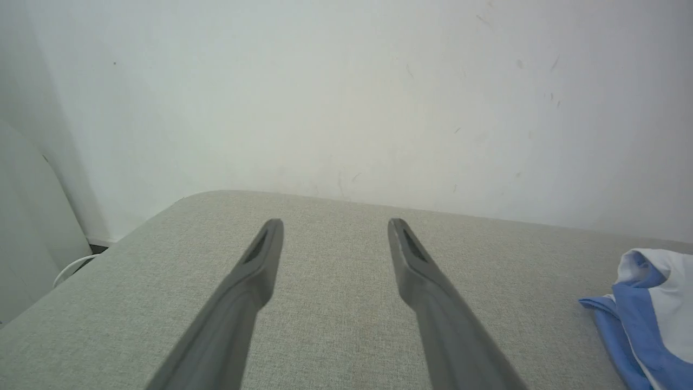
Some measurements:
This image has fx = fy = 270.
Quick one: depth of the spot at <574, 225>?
About 61.0 cm.
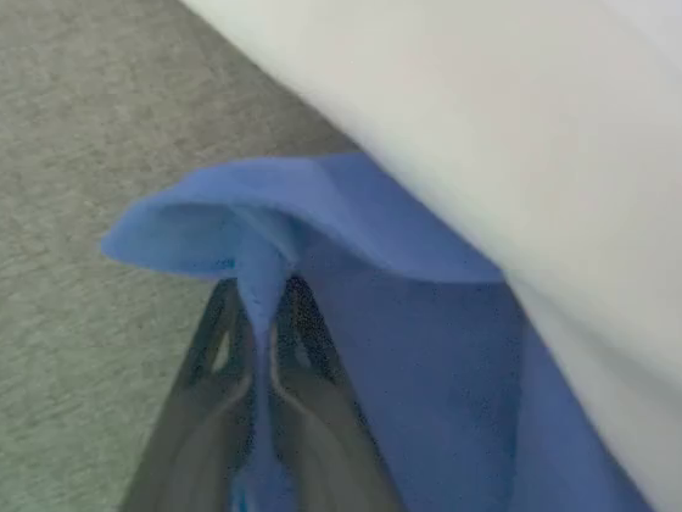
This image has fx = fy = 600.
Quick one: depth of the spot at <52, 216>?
About 10.5 cm.
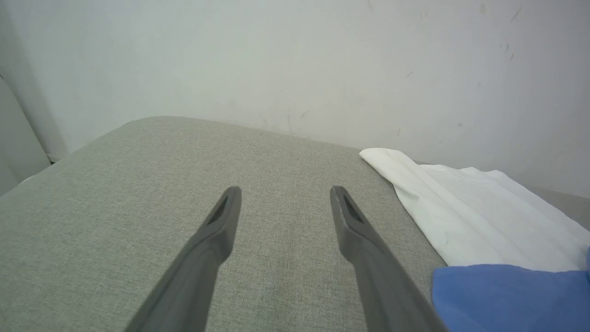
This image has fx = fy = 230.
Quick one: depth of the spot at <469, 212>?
About 25.7 cm.
